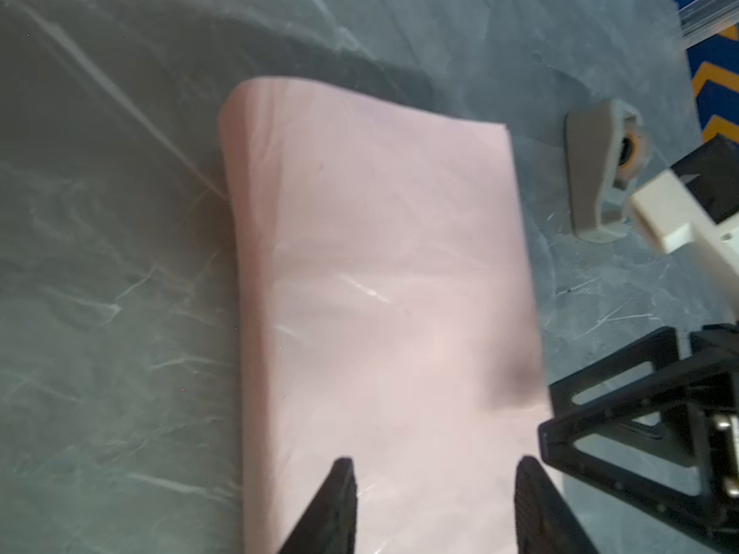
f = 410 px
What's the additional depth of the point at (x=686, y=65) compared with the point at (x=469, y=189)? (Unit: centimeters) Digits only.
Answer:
31.3
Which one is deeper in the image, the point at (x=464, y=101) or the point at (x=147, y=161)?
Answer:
point at (x=464, y=101)
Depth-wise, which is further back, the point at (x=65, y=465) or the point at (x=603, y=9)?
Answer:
point at (x=603, y=9)
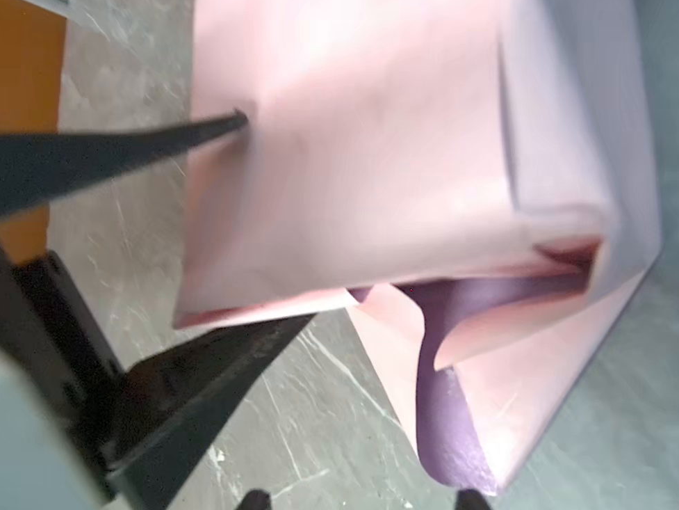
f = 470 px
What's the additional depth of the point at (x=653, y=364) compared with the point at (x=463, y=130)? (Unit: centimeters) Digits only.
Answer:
3.8
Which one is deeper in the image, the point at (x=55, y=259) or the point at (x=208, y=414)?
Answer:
point at (x=55, y=259)
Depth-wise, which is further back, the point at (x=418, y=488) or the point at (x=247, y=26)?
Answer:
point at (x=418, y=488)
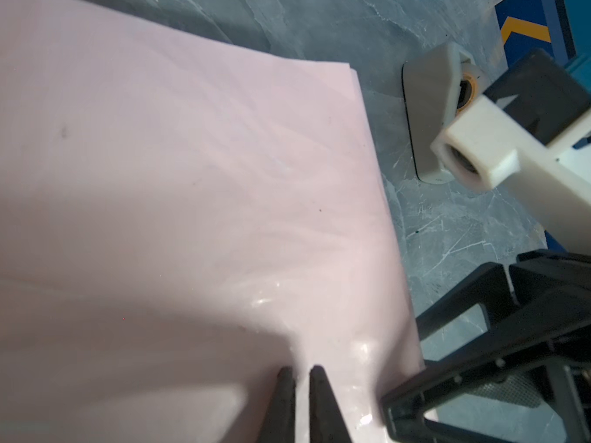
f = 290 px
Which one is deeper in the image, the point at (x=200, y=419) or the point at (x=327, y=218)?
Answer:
point at (x=327, y=218)
